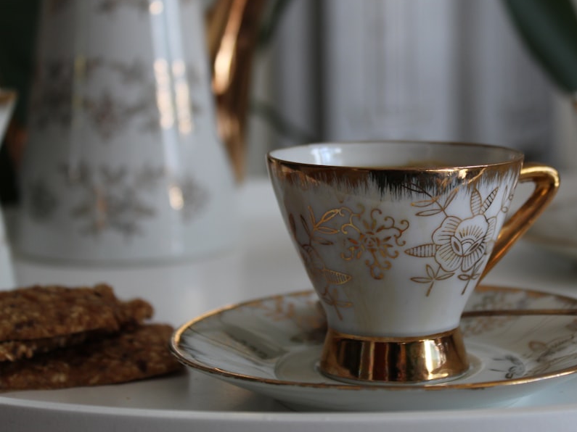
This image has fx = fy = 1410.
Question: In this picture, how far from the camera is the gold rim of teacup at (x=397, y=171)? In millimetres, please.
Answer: Around 341 millimeters.

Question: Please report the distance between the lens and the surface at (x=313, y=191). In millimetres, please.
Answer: 350 millimeters.

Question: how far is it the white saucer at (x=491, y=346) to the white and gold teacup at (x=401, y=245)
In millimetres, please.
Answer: Looks like 54 millimeters.

